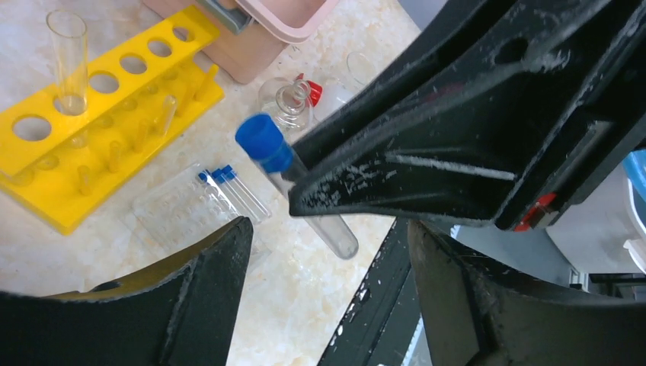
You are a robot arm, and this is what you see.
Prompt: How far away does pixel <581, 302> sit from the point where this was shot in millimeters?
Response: about 54 mm

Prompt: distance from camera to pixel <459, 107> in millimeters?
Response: about 103 mm

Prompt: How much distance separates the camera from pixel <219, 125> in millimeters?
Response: about 421 mm

